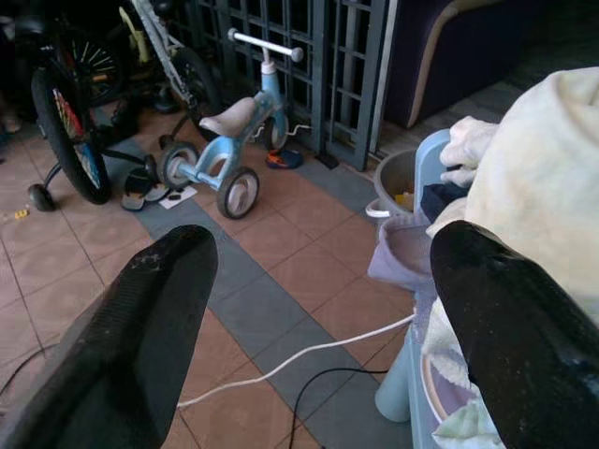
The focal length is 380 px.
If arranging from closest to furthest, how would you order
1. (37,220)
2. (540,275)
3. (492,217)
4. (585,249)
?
(540,275) → (585,249) → (492,217) → (37,220)

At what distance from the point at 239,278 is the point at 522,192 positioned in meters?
0.983

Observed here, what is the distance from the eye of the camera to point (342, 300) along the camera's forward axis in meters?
1.078

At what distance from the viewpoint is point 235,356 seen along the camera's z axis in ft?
3.181

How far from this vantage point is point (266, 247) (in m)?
1.211

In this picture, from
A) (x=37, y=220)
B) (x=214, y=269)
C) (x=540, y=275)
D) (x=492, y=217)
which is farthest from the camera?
(x=37, y=220)

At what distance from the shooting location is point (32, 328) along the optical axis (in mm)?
1018

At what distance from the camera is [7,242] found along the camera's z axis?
4.032 ft

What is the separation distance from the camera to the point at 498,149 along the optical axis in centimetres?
23.4

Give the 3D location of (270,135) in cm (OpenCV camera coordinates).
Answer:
(-13.0, -35.3, 149.7)

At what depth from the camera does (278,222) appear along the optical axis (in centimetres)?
128.5

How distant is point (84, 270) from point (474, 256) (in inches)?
50.62

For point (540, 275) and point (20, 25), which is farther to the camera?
point (20, 25)

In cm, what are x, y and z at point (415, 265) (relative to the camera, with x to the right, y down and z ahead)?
(9.1, 3.3, 31.2)

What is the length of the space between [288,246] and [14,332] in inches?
30.86

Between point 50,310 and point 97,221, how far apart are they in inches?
13.63

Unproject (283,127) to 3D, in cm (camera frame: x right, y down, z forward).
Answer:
(-8.2, -38.3, 149.8)

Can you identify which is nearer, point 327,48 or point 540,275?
point 540,275

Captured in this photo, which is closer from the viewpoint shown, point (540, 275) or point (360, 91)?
point (540, 275)

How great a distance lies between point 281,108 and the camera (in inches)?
56.78

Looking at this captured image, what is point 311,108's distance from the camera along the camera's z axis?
1490 millimetres

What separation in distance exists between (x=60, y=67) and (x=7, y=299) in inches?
30.75

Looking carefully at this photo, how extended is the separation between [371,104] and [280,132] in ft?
1.265
